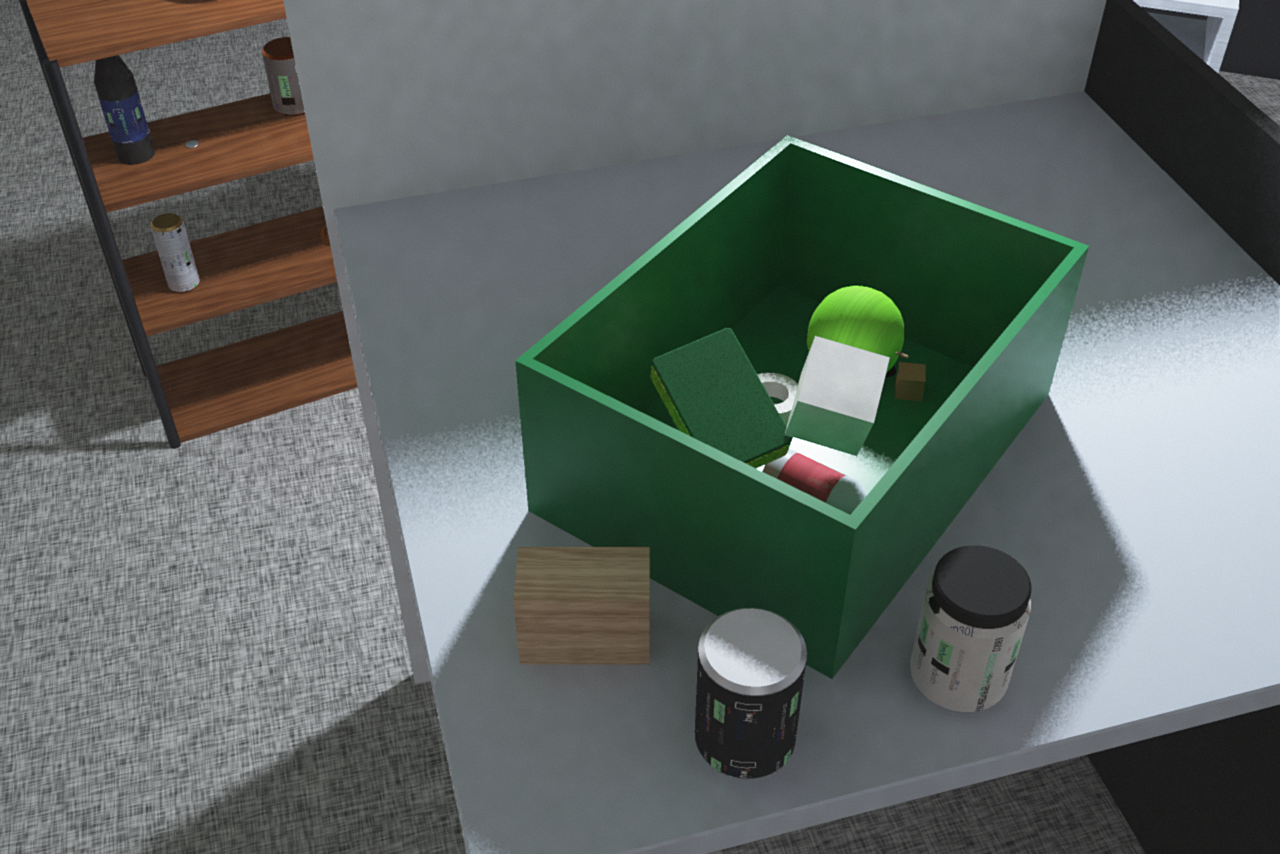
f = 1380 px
Depth to the jar at (971,628), please.
A) 38 inches B) 22 inches C) 7 inches D) 12 inches
Answer:
A
What distance separates the block at (837,396) from the camera?
A) 88 inches B) 41 inches C) 19 inches D) 188 inches
Answer:
B
How far from the camera would you say the can at (749,692) is?
A) 36 inches B) 78 inches
Answer:
A
